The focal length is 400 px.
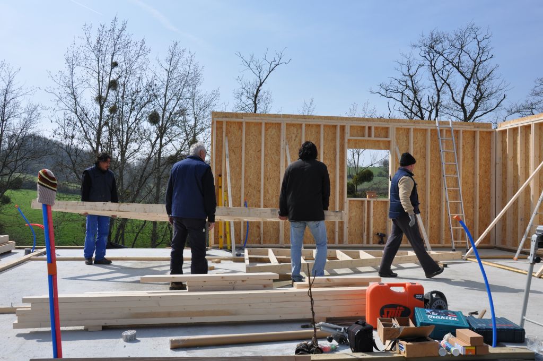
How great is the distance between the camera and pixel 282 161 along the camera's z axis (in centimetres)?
923

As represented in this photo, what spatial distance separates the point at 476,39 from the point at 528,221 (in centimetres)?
1586

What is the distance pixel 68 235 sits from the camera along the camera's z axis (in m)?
19.0

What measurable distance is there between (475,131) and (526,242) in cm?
285

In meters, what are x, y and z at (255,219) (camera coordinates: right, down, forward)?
(-0.21, 0.53, 5.47)

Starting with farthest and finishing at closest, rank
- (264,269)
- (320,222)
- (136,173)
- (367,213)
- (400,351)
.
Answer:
(136,173)
(367,213)
(264,269)
(320,222)
(400,351)

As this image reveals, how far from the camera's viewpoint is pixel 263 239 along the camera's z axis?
933 cm

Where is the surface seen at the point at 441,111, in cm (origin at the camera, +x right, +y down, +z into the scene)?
(910, -368, 2153)

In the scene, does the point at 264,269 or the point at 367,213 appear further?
the point at 367,213

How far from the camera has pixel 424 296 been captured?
3.64 metres

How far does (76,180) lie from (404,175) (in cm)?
1393

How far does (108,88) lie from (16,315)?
13.6m

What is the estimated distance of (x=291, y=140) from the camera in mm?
9375

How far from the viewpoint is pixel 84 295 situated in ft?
11.3

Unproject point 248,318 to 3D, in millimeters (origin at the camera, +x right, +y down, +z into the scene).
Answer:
(-206, 1236, 3598)

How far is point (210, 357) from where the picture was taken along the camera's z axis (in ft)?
8.10

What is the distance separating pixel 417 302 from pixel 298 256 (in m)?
1.68

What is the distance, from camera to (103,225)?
6.12m

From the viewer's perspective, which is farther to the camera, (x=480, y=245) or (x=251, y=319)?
(x=480, y=245)

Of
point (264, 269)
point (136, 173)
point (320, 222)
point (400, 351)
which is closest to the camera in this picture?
point (400, 351)

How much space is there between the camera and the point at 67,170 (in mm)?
15641

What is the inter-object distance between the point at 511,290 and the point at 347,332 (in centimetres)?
316
